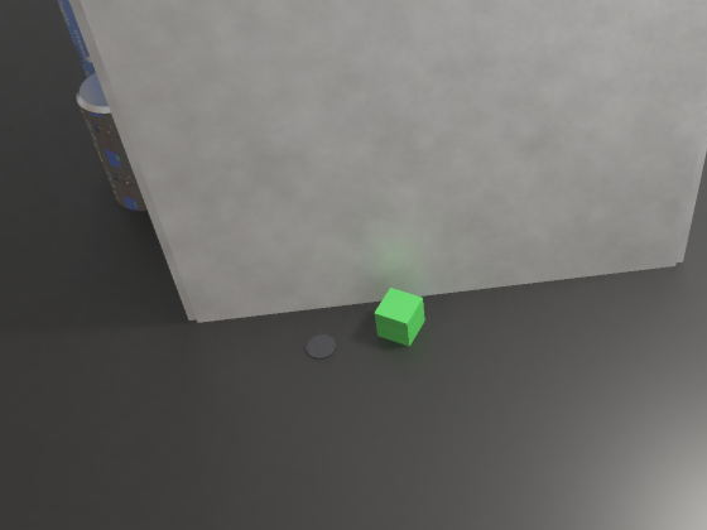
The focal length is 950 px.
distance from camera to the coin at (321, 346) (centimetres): 77.5
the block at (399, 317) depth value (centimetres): 75.1
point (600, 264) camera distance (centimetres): 78.6
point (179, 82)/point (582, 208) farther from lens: point (582, 208)
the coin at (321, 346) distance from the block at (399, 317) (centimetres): 7.1
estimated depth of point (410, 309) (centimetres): 75.5
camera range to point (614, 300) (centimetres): 77.5
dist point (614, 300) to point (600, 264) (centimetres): 3.4
